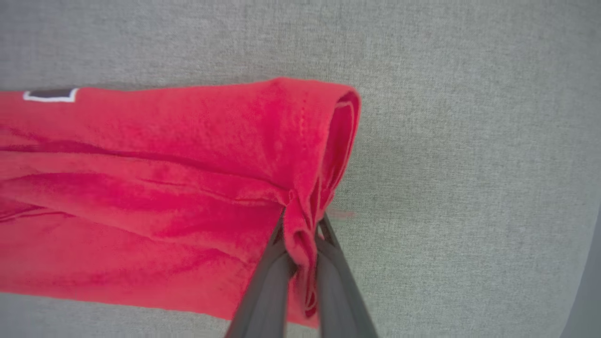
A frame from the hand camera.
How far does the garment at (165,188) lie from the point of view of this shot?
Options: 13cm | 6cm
13cm

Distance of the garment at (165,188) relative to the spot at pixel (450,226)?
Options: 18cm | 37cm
18cm

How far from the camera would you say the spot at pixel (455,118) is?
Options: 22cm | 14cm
14cm

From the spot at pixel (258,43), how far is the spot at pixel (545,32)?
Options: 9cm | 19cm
19cm

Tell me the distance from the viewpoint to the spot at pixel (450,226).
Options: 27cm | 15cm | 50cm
15cm

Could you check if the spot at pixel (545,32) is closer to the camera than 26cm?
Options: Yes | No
Yes

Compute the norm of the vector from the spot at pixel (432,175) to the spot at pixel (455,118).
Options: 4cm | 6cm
4cm

